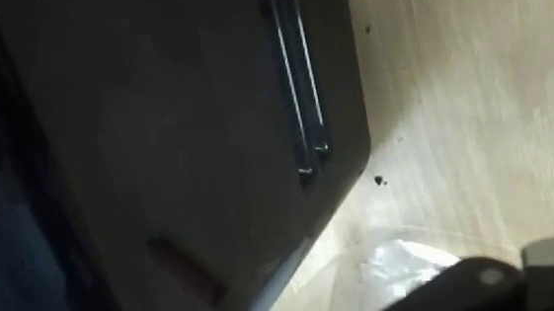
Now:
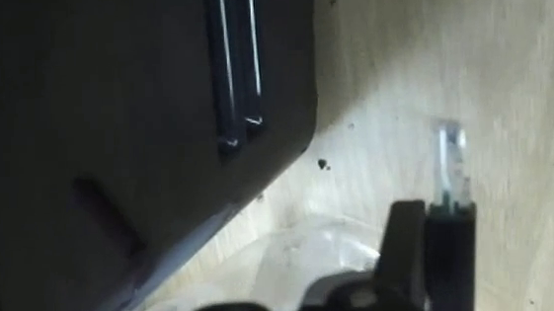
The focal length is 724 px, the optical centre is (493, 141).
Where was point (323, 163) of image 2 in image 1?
[379, 179]
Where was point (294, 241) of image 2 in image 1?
[363, 257]
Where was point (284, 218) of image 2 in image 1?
[350, 238]
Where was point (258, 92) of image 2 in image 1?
[320, 122]
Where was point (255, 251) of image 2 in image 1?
[327, 274]
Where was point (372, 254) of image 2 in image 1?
[440, 256]
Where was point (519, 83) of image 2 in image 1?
[552, 71]
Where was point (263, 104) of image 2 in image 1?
[327, 131]
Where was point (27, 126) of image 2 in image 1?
[155, 180]
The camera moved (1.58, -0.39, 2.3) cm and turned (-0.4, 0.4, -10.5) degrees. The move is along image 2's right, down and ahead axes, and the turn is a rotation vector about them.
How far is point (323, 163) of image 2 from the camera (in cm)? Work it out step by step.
Match in image 1: (379, 179)
Lens distortion: small
Without the rotation = (379, 179) rotated by (0.4, -0.4, 10.5) degrees = (369, 152)
Shift in x = 369 - 323 = 46 px
Pixels from centre = 369 - 493 = -124 px
Depth = (focal length · move right - pixels from centre · move ahead) / shift = (724 · 1.58 - (-124) · 2.3) / 46 = (1143.92 - (-285.2)) / 46 = 1429.12 / 46 = 31.1 cm
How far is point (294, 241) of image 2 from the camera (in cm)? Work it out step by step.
Match in image 1: (363, 257)
Lens distortion: small
Without the rotation = (363, 257) rotated by (0.4, -0.4, 10.5) degrees = (339, 226)
Shift in x = 339 - 294 = 45 px
Pixels from centre = 339 - 493 = -154 px
Depth = (focal length · move right - pixels from centre · move ahead) / shift = (724 · 1.58 - (-154) · 2.3) / 45 = (1143.92 - (-354.2)) / 45 = 1498.12 / 45 = 33.3 cm
